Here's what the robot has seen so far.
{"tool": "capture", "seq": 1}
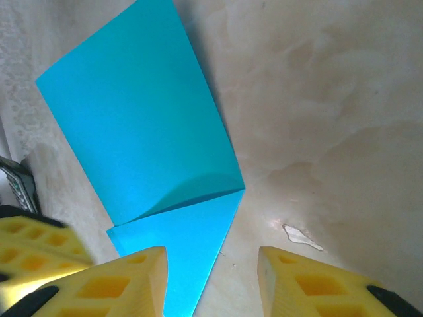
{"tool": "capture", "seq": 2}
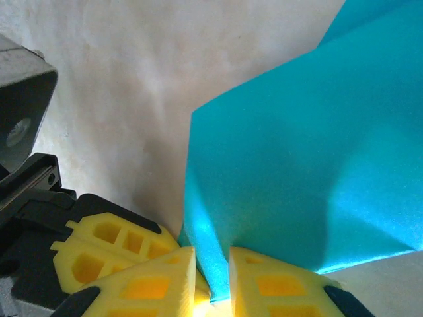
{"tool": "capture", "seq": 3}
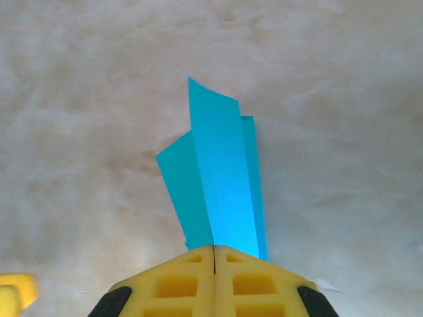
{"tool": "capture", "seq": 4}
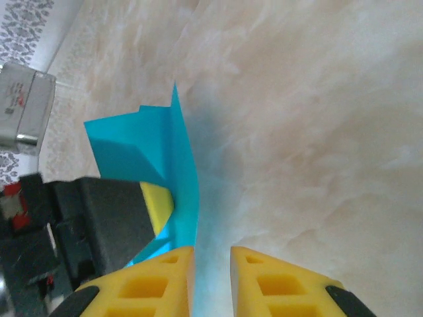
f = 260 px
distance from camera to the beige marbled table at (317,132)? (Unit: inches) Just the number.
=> 5.3
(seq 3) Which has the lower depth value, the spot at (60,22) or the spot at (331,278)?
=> spot at (331,278)
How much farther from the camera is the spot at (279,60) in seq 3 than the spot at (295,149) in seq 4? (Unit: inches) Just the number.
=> 1.0
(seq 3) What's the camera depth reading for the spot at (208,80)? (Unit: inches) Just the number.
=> 7.4
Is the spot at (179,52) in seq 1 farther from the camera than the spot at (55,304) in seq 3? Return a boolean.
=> false
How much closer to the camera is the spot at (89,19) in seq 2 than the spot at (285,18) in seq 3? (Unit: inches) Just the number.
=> 0.9
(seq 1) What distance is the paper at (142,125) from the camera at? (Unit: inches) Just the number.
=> 5.3
